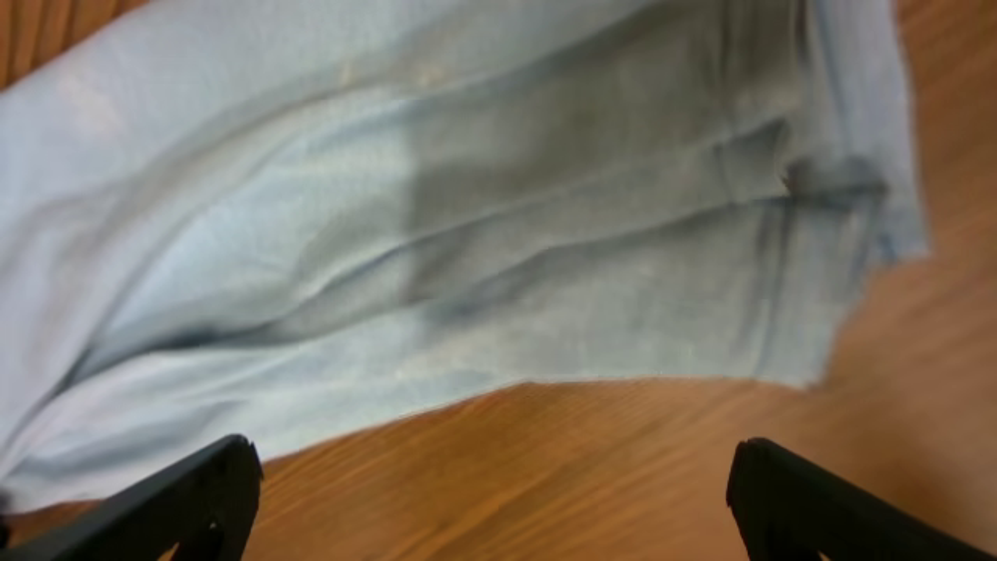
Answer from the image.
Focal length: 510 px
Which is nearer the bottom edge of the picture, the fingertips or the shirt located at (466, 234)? The fingertips.
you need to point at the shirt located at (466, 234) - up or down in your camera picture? Up.
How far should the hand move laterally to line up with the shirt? Left: 0.010 meters.
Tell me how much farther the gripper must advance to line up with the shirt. Around 0.090 meters.
